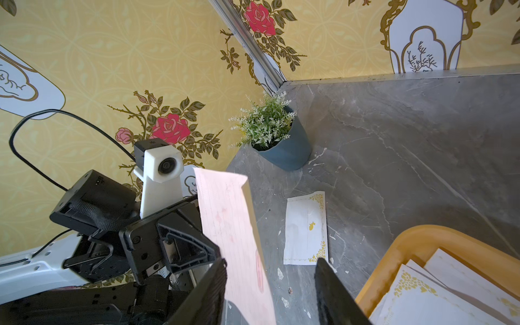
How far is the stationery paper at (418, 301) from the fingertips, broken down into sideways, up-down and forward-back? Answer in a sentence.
Reaching the stationery paper at (418, 301) means the fingers travel 19.7 centimetres to the right, 17.0 centimetres down and 7.7 centimetres forward.

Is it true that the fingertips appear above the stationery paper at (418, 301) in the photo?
Yes.

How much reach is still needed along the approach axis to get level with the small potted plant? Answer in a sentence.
Measured along the approach axis, the fingertips are short of the small potted plant by 32.5 centimetres.

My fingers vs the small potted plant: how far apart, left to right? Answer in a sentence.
The horizontal offset in the image from the tool tip to the small potted plant is 0.6 centimetres to the right.

